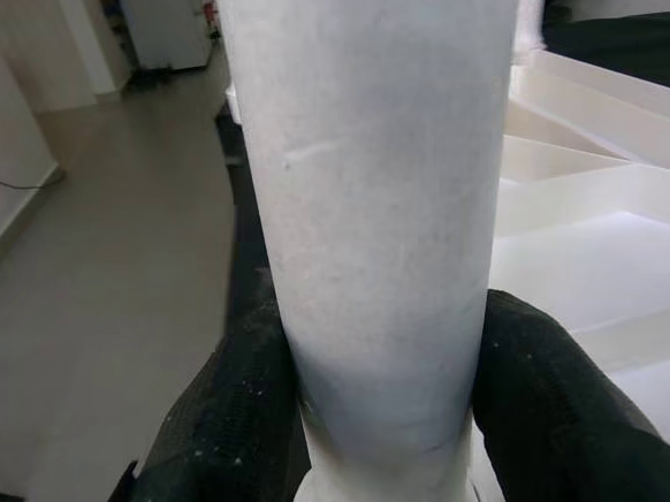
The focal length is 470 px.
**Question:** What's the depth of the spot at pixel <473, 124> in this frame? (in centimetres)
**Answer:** 5.8

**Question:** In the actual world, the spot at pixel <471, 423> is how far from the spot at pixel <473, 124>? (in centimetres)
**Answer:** 5.8

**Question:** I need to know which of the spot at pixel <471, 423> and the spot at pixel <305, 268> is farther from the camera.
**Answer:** spot at pixel <471, 423>

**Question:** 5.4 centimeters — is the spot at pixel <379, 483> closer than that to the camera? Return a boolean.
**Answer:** False

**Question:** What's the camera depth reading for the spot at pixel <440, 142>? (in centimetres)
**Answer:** 5.7

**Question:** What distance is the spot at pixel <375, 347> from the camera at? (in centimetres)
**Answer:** 6.8

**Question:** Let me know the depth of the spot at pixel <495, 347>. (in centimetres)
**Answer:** 7.4

